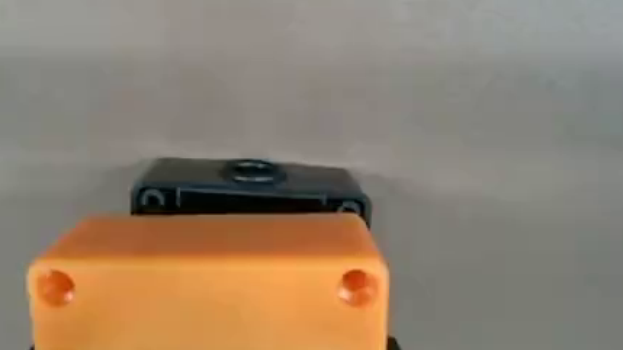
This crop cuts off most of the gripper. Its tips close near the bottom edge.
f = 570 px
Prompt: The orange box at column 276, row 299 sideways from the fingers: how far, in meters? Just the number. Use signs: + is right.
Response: 0.014

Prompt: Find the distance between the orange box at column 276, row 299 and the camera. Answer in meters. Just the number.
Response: 0.117

